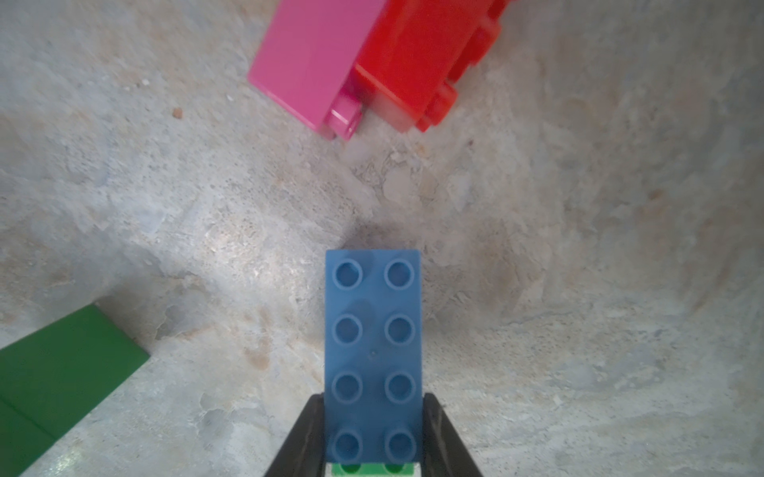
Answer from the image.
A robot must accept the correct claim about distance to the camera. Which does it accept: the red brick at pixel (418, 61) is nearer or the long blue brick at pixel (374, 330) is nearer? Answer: the red brick is nearer
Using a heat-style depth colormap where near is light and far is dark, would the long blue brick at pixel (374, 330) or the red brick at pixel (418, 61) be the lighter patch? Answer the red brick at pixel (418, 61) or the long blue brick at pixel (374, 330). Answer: the red brick
